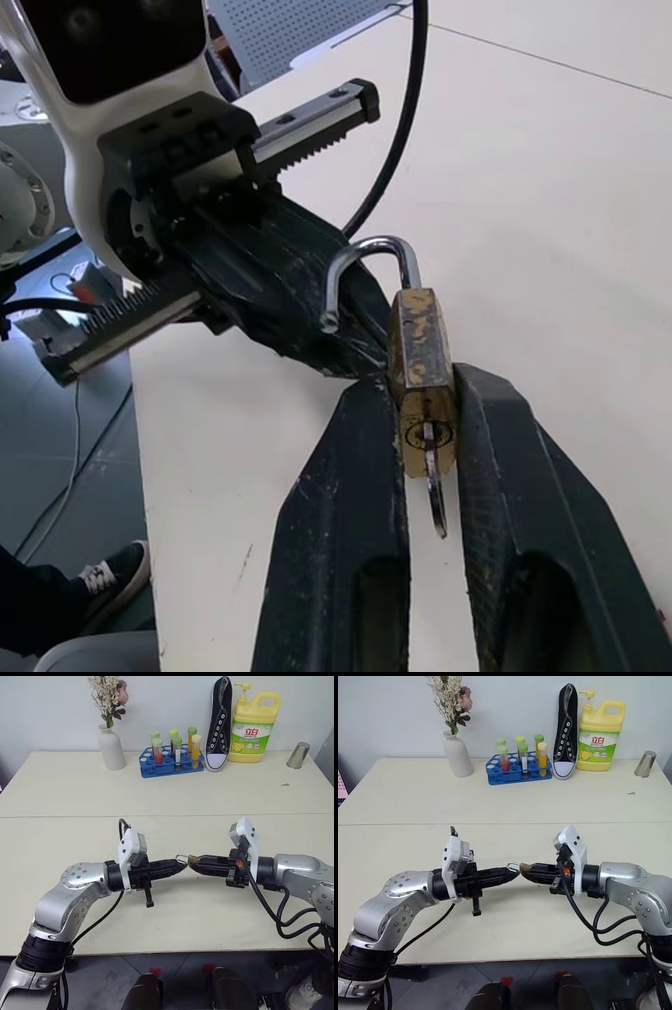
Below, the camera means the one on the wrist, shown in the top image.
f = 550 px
Which one is less deep in the scene, the padlock seen at (420, 365) or the spot at pixel (165, 374)? the padlock seen at (420, 365)
how far past the spot at pixel (465, 456) is the spot at pixel (153, 513), depth-wise 17.8 cm
In this image, is the spot at pixel (267, 277) over 8 cm away from the camera? (yes/no) yes
How far away from the viewer does the spot at pixel (180, 35) sit? 14.4 cm
how far away is the spot at pixel (117, 198) from the camera in this shot 15.5 cm
How much distance lies between the padlock seen at (420, 365) and the spot at pixel (180, 35), point to point? 11.2 cm
